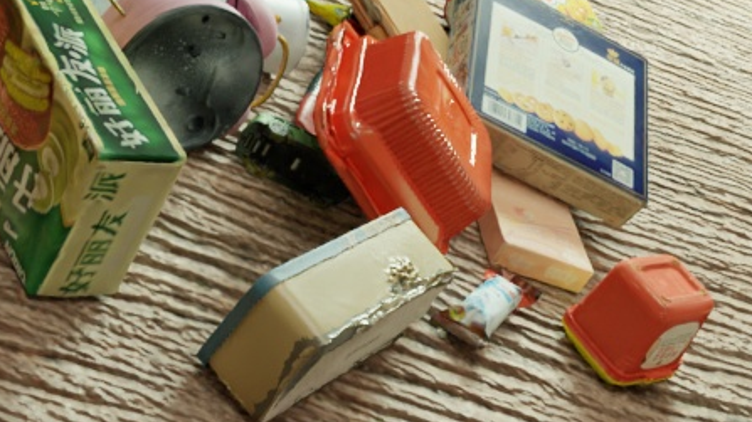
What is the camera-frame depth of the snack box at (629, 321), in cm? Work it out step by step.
Opposite edges: (590, 367), (690, 273)
Physical size parallel to the image plane ≈ 10.3 cm
Apparent size = √((690 - 590)² + (367 - 273)²) = 137 px
Focal length ≈ 1540 px
Distance = focal length · physical size / apparent size = 1540 · 10.3 / 137 = 115.8 cm
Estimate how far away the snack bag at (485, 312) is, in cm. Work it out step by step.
Opposite edges: (451, 335), (520, 278)
Physical size parallel to the image plane ≈ 6.4 cm
Apparent size = √((520 - 451)² + (335 - 278)²) = 89 px
Distance = focal length · physical size / apparent size = 1540 · 6.4 / 89 = 110.7 cm
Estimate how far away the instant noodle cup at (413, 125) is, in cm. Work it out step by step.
Opposite edges: (334, 30), (462, 231)
Physical size parallel to the image plane ≈ 17.4 cm
Apparent size = √((462 - 334)² + (231 - 30)²) = 238 px
Distance = focal length · physical size / apparent size = 1540 · 17.4 / 238 = 112.6 cm
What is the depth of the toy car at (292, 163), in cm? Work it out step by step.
Opposite edges: (237, 139), (350, 196)
Physical size parallel to the image plane ≈ 9.2 cm
Apparent size = √((350 - 237)² + (196 - 139)²) = 127 px
Distance = focal length · physical size / apparent size = 1540 · 9.2 / 127 = 111.6 cm
